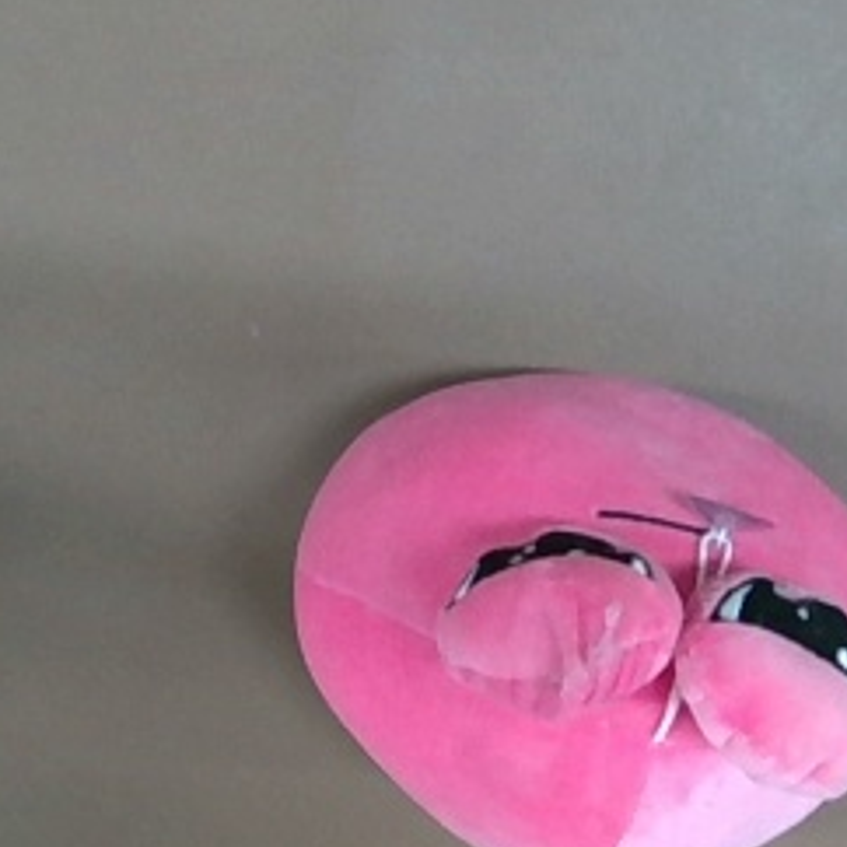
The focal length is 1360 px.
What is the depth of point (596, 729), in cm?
34.8
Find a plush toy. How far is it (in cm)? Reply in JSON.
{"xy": [600, 621], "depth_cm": 30.0}
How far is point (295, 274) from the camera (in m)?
0.480
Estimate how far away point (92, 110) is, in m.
0.472
